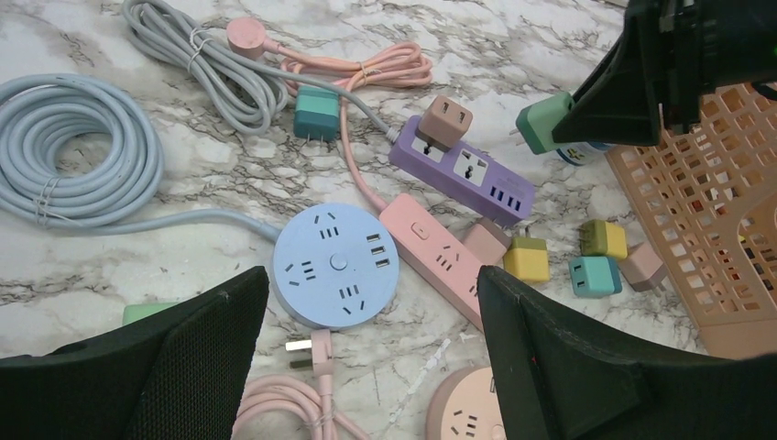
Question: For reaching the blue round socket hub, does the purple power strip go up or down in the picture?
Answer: down

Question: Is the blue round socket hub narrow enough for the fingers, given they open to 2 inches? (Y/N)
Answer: N

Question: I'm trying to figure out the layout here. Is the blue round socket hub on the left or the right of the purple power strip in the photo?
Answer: left

